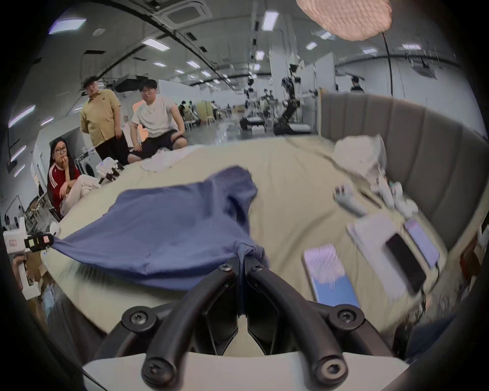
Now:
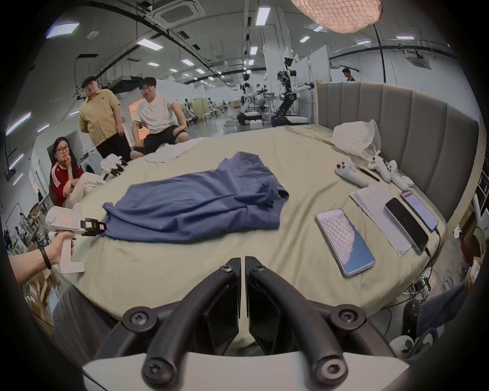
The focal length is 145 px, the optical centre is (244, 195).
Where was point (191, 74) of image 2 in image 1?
[197, 76]
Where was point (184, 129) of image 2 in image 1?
[182, 135]
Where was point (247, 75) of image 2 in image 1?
[252, 80]
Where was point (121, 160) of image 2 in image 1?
[117, 164]
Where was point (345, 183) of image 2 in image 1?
[343, 211]
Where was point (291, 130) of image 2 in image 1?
[291, 143]
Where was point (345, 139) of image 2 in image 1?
[347, 157]
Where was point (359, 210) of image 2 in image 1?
[354, 247]
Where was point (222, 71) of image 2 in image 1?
[227, 74]
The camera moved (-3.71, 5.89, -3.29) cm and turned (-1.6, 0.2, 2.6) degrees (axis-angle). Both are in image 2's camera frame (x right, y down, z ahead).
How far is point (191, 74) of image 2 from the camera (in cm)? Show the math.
Same point in image 1: (197, 76)
Lens distortion: too large to triangulate
Depth ≈ 520.4 cm
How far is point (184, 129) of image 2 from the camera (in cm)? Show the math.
Same point in image 1: (182, 135)
Lens distortion: too large to triangulate
Depth ≈ 135.4 cm
